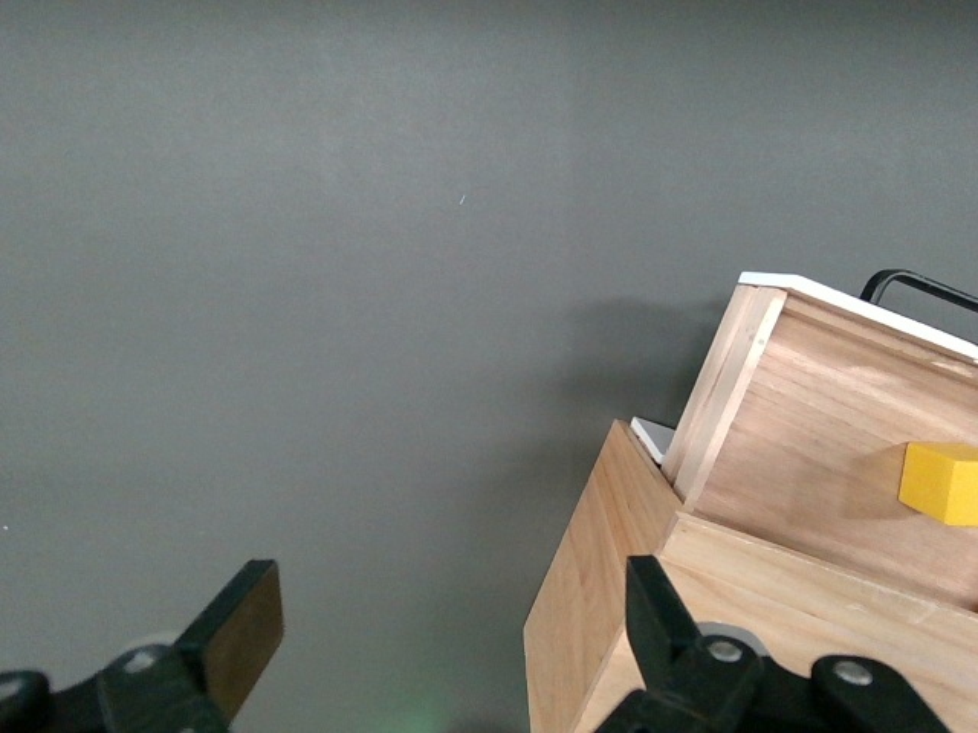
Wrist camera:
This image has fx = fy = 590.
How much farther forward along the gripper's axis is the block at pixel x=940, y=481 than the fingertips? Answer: approximately 27.2cm
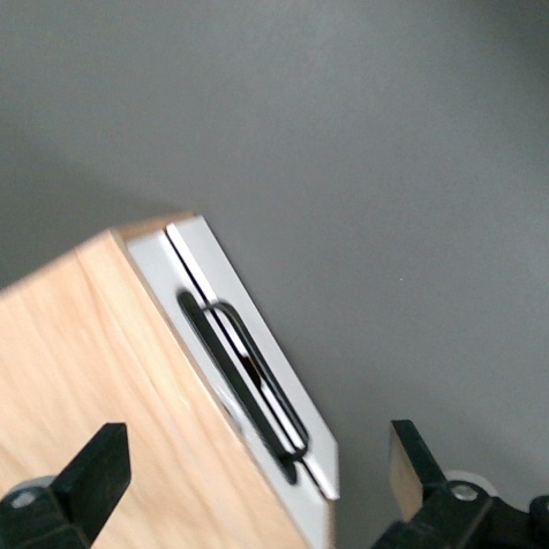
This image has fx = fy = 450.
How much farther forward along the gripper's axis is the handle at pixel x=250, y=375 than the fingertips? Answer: approximately 25.2cm
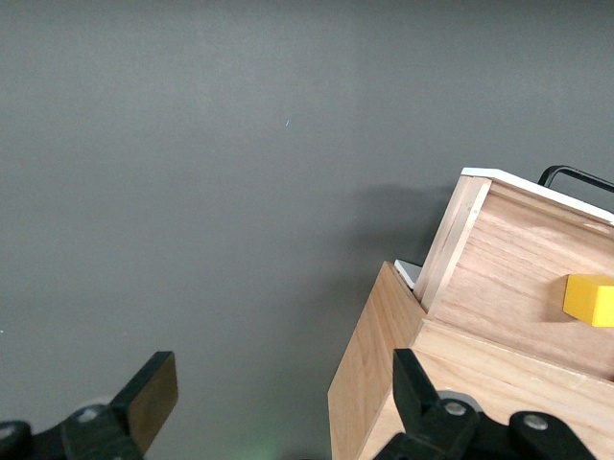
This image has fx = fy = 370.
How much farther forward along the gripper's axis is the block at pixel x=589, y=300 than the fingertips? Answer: approximately 26.9cm
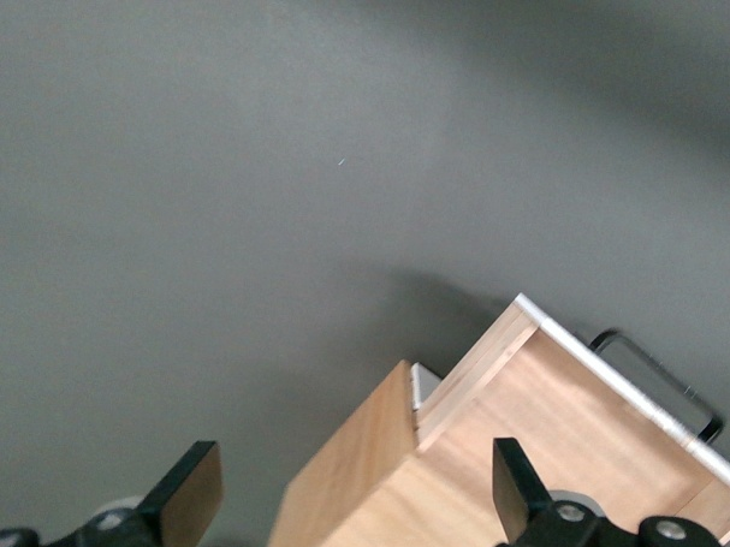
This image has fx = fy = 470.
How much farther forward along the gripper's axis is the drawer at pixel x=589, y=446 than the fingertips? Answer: approximately 32.7cm
